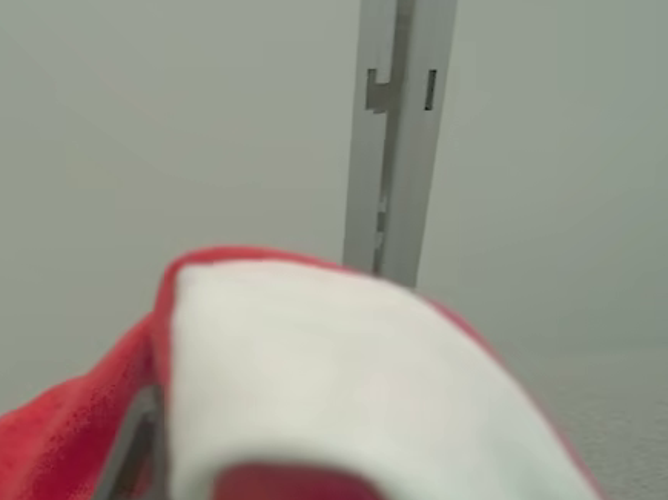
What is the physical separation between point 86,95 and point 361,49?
0.242 metres

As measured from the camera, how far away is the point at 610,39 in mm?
750

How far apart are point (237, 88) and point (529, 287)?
361mm

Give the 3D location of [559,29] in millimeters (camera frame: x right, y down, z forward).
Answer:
(189, -188, 738)

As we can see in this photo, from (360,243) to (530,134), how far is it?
180 mm

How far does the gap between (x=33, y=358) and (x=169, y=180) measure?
0.226 m

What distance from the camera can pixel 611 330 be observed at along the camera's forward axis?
866mm

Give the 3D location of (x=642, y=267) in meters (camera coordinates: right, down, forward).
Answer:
(0.303, 0.022, 0.845)

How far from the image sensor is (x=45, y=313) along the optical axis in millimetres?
699

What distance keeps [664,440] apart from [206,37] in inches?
18.07

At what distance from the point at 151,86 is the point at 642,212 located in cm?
49.0

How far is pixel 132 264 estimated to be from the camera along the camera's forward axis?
706 mm

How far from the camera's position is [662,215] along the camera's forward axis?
0.827 metres

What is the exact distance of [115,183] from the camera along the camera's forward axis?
67.7 cm

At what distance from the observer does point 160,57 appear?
0.654m

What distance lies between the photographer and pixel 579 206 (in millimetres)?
804

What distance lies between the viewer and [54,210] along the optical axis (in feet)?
2.193

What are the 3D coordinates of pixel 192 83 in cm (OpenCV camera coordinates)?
(-12.3, -14.5, 66.9)
